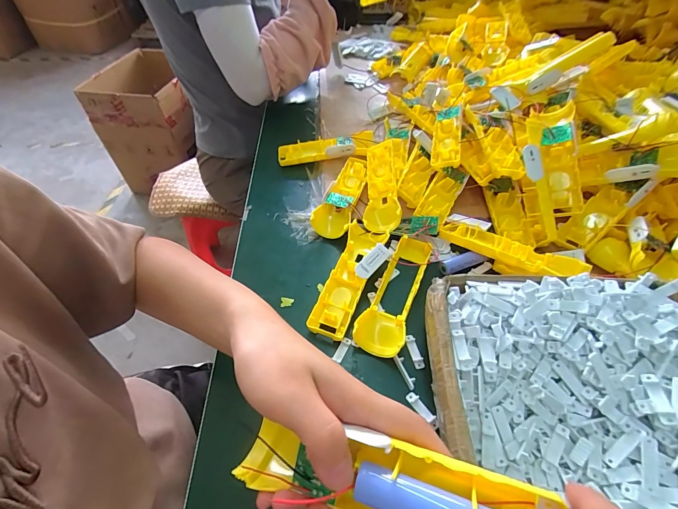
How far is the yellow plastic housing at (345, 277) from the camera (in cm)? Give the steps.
Edge pixels: (368, 231), (322, 335)
Real size ~ 13.5 cm
Apparent size = sqrt((368 - 322)**2 + (335 - 231)**2) = 114 px
Focal length ~ 340 px
Depth = focal length * real size / apparent size = 340 * 13.5 / 114 = 40.3 cm
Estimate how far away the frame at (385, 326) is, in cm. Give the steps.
Edge pixels: (407, 237), (372, 355)
Real size ~ 14.5 cm
Apparent size = sqrt((407 - 372)**2 + (355 - 237)**2) = 123 px
Depth = focal length * real size / apparent size = 340 * 14.5 / 123 = 40.1 cm
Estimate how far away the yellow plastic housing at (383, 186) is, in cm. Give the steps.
Edge pixels: (385, 140), (382, 233)
Real size ~ 13.3 cm
Apparent size = sqrt((385 - 382)**2 + (233 - 140)**2) = 93 px
Depth = focal length * real size / apparent size = 340 * 13.3 / 93 = 48.6 cm
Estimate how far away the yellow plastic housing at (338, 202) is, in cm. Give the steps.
Edge pixels: (366, 161), (318, 234)
Real size ~ 12.8 cm
Apparent size = sqrt((366 - 318)**2 + (234 - 161)**2) = 87 px
Depth = focal length * real size / apparent size = 340 * 12.8 / 87 = 50.0 cm
